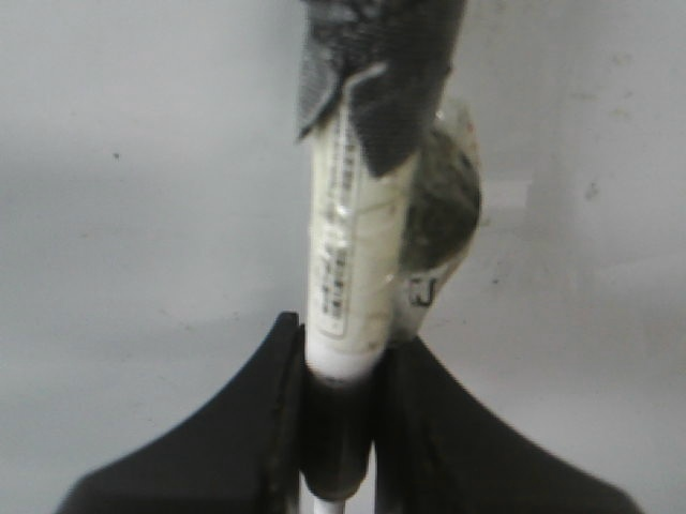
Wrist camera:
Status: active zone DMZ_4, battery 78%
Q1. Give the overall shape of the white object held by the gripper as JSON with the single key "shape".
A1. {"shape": "cylinder"}

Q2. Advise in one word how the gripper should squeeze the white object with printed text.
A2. Gently

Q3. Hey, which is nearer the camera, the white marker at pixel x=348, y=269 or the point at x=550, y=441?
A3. white marker at pixel x=348, y=269

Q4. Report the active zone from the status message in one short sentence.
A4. The active zone is DMZ_4.

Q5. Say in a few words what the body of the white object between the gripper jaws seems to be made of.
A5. Smooth, hard plastic

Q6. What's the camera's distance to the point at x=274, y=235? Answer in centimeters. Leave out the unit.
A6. 12.4

